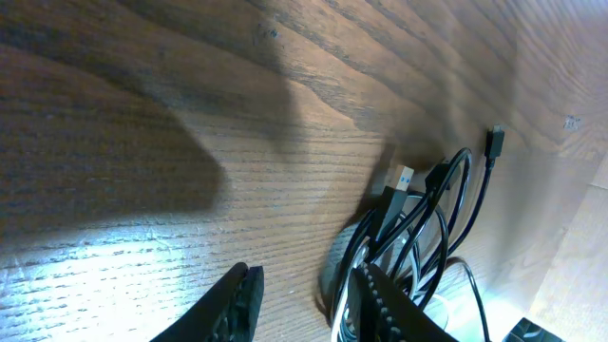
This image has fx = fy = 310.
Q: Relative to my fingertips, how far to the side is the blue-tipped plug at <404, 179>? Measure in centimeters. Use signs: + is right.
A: 5.2
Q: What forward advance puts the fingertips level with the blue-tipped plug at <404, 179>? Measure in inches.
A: 2.8
